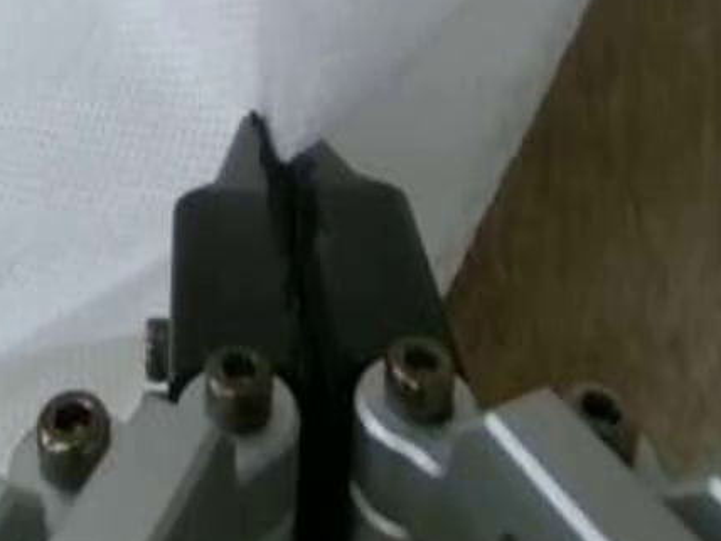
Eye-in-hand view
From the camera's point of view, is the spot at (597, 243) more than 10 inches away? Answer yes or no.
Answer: No.
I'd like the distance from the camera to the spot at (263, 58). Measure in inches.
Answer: Around 5.5 inches.
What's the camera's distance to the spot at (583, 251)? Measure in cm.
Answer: Around 15.6 centimetres.
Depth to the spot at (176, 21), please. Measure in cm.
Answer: Around 14.7 centimetres.
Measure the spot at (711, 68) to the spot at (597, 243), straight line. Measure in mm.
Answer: Around 30 millimetres.
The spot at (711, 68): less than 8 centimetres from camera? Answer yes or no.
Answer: No.
